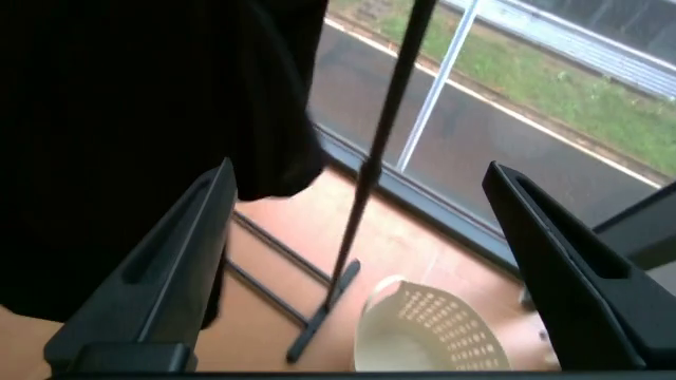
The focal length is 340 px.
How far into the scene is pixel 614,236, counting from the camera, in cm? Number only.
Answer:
103.3
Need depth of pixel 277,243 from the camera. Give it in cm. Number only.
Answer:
133.0
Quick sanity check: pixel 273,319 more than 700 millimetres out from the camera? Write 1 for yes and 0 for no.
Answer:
1
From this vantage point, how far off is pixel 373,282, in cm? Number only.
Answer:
135.0
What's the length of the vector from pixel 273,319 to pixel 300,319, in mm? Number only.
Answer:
95
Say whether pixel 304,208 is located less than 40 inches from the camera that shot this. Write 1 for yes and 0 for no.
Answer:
0
